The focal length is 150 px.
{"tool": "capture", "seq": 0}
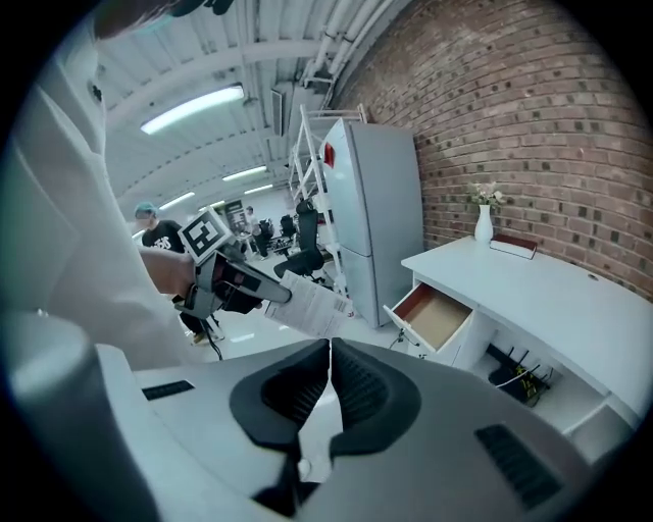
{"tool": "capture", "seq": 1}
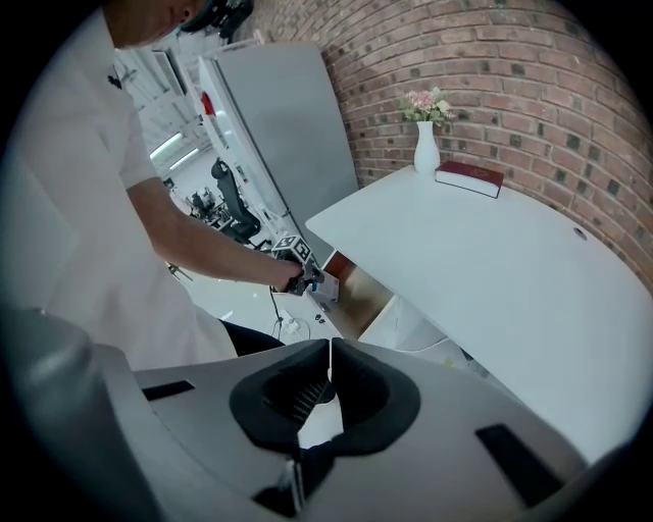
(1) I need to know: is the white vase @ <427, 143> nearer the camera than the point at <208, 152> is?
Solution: yes
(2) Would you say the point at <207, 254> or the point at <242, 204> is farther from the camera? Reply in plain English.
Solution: The farther one is the point at <242, 204>.
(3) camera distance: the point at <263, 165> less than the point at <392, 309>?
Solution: no
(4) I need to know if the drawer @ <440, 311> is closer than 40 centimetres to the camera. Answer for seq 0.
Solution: no
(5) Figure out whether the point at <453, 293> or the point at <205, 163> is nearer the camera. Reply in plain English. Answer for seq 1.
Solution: Pretty sure it's the point at <453, 293>.
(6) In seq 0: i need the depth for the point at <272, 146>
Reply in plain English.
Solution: About 350.6 centimetres from the camera.
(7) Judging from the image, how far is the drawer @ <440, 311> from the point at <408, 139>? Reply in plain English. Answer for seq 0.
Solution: ~119.7 centimetres
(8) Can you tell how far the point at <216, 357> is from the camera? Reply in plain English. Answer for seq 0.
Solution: I'd say 131.8 centimetres.
